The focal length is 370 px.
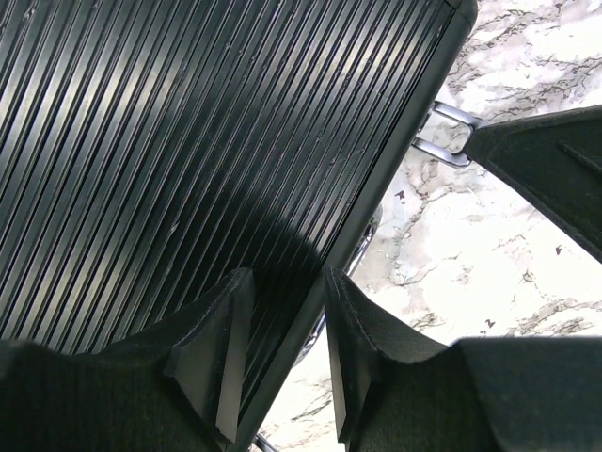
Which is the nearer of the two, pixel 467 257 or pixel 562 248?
pixel 467 257

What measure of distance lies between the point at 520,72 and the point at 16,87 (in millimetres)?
267

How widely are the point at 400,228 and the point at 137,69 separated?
17.6cm

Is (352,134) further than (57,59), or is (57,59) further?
(352,134)

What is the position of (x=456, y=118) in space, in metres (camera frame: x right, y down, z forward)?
(0.096, -0.071, 0.230)

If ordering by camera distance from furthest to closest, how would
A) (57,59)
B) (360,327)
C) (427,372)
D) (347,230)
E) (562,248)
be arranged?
(562,248), (347,230), (57,59), (360,327), (427,372)

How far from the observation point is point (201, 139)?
131 mm

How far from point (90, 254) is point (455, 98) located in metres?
0.216

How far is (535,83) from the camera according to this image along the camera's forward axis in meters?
0.242

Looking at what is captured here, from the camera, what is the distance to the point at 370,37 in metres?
0.139

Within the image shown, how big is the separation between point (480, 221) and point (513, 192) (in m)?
0.032

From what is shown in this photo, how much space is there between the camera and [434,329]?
0.273 meters

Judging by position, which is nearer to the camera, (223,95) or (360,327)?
(360,327)

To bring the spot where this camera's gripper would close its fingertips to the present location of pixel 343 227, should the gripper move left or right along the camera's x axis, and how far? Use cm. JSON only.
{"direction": "right", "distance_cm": 2.4}

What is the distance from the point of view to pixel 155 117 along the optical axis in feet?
0.410

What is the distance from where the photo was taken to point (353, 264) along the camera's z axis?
22.8 cm

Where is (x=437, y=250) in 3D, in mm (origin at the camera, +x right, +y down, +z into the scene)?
(92, 13, 254)

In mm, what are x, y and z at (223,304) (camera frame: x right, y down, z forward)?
(-22, 20, 101)

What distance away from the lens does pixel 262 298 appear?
0.156 m

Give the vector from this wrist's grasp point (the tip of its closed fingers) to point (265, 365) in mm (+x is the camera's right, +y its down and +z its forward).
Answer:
(-11, 42, 16)

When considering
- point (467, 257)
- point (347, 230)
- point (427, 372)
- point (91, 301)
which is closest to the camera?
point (427, 372)

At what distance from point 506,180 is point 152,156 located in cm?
14.2

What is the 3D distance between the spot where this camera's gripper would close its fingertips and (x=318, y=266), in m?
0.017

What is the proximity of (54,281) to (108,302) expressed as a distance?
0.064 feet

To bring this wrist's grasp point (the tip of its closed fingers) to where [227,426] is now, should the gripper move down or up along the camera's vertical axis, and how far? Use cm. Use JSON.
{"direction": "down", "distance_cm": 3.6}

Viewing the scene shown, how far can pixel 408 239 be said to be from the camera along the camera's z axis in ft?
0.805

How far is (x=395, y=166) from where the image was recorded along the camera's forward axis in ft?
0.523
